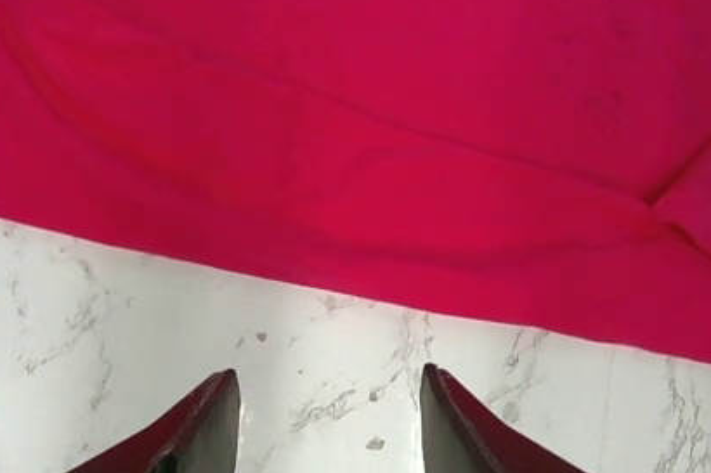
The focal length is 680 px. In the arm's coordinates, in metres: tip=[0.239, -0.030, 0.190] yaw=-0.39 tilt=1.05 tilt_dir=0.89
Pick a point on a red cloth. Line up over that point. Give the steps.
Red cloth: at (522, 103)
Spot straight below the gripper: (156, 373)
Offset right in the picture ~ 0.218 m
Offset up in the picture ~ 0.163 m
Picture right, in the arm's axes = (cos(yaw), sin(yaw)) = (cos(-0.39), sin(-0.39)) = (0.925, -0.380)
Picture up, in the arm's axes = (-sin(yaw), cos(yaw)) = (0.380, 0.925)
Move = offset right * picture right + offset up * picture up = 0.218 * (0.925, -0.380) + 0.163 * (0.380, 0.925) = (0.264, 0.068) m
Goal = tip + move = (0.239, -0.030) + (0.264, 0.068) = (0.503, 0.038) m
Distance to move = sqrt(0.264**2 + 0.068**2) = 0.273 m
Already lined up (within 0.02 m)? 0.273 >= 0.02, so no
